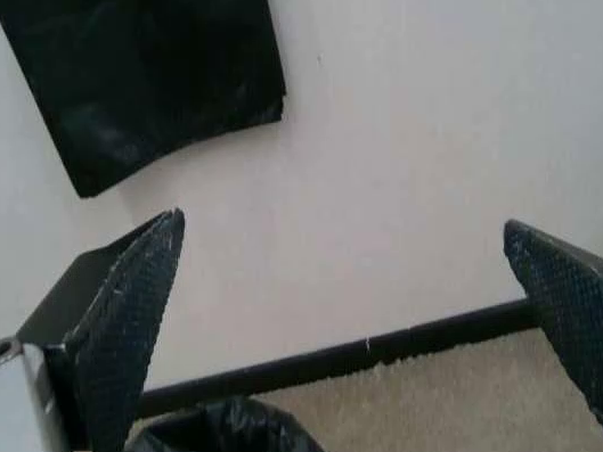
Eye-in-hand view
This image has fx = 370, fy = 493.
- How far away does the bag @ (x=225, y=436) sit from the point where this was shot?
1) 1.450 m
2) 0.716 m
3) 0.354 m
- 3
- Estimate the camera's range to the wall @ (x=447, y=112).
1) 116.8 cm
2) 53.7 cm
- 2
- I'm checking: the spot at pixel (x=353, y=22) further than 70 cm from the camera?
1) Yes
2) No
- 2
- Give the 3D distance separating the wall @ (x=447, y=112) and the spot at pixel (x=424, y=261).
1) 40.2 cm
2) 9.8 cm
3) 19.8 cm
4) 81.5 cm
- 3
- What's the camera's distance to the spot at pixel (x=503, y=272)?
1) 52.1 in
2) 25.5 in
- 2
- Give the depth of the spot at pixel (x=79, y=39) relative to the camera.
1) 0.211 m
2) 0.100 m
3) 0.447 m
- 3
